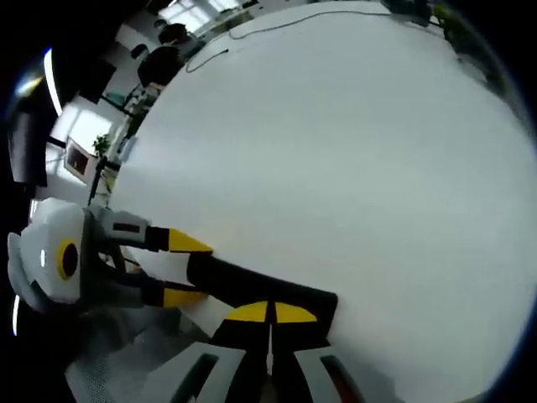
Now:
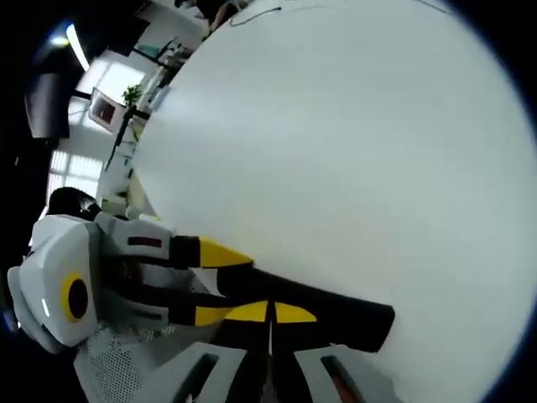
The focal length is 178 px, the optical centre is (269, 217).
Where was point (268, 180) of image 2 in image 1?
[218, 210]
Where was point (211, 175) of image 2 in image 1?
[175, 215]
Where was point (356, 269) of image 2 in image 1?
[297, 268]
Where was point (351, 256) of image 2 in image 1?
[291, 258]
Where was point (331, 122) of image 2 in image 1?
[261, 153]
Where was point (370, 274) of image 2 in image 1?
[311, 269]
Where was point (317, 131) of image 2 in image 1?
[251, 163]
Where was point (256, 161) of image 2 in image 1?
[208, 197]
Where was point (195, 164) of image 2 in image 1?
[162, 208]
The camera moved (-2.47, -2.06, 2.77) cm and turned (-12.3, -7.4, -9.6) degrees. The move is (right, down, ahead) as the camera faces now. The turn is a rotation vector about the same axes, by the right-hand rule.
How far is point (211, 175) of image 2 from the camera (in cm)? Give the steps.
Match in image 1: (175, 215)
Lens distortion: too large to triangulate
Depth by eye ≈ 20.5 cm
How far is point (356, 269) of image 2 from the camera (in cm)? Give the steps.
Match in image 1: (297, 268)
Lens distortion: too large to triangulate
Depth by eye ≈ 11.0 cm
